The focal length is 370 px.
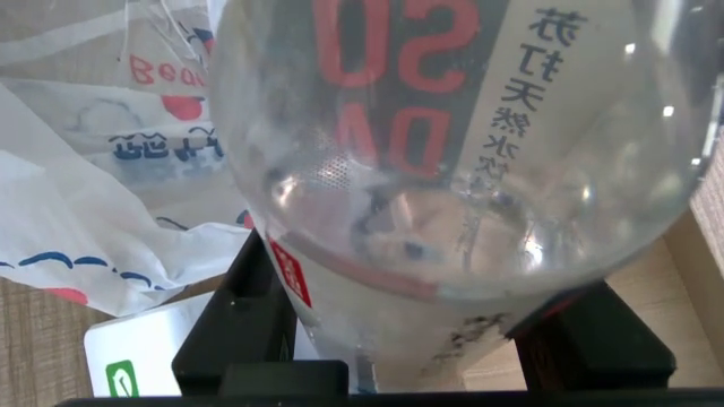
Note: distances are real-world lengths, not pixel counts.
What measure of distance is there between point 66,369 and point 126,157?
101mm

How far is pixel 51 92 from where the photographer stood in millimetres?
173

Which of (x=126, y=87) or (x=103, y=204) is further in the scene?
(x=126, y=87)

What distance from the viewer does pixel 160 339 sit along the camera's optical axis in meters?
0.14

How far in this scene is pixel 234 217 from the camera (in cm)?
22.8

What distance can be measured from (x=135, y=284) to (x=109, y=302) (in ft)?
0.03

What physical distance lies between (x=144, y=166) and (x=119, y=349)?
98mm

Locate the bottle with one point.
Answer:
[454,147]

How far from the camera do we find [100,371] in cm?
14.4

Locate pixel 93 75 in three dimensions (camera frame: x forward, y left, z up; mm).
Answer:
(193, 141, 66)

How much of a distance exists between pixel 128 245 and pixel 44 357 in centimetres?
5.5

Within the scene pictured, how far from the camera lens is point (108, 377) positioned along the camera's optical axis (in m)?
0.14

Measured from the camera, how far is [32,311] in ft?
0.47

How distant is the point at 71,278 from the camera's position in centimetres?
11.7

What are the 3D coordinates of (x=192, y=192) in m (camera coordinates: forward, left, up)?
(0.216, 0.098, 0.004)

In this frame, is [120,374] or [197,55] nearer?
[120,374]

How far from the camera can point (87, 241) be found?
0.12 metres

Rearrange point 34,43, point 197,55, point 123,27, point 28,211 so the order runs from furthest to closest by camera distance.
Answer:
1. point 197,55
2. point 123,27
3. point 34,43
4. point 28,211

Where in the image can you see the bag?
[102,170]
